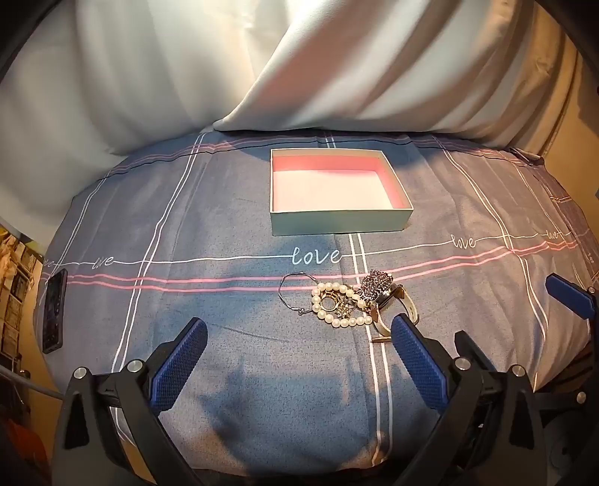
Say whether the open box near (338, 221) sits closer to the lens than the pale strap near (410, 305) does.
No.
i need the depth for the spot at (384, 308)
0.255 m.
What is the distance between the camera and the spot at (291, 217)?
0.287 m.
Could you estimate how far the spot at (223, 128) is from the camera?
0.462 m.
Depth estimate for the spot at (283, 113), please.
0.385 m.
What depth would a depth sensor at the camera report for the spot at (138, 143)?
0.465 m.
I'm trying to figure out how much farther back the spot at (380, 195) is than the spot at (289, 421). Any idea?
0.195 m.
